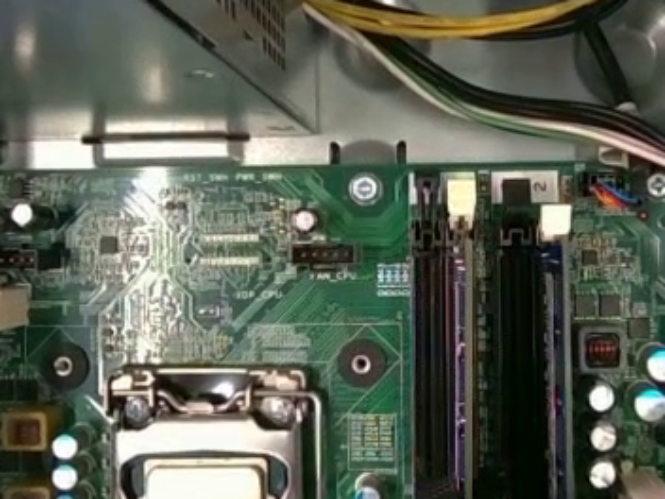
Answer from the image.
closer: the point at x=473, y=482 or the point at x=329, y=309: the point at x=473, y=482
real distance the point at x=473, y=482 to the point at x=465, y=401: 22 millimetres
distance the point at x=329, y=309 to the point at x=546, y=382: 55 millimetres
the point at x=280, y=114 distance from viewpoint: 163 millimetres
the point at x=465, y=401 distance to camera: 170 millimetres
spatial distance the point at x=280, y=114 to the point at x=74, y=99: 41 millimetres
greater camera distance (the point at x=170, y=405, the point at x=74, y=99): the point at x=170, y=405
estimated depth of the point at x=546, y=382: 170 millimetres
